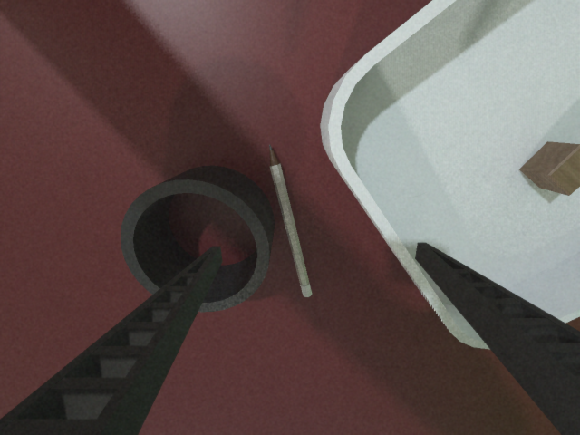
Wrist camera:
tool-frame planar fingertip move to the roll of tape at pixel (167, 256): 0.106 m left / 0.033 m down
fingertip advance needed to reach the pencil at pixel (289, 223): 0.067 m
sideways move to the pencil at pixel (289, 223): 0.015 m left
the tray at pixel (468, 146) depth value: 0.178 m
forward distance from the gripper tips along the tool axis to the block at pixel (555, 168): 0.050 m
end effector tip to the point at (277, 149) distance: 0.089 m
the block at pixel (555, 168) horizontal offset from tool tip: 0.151 m right
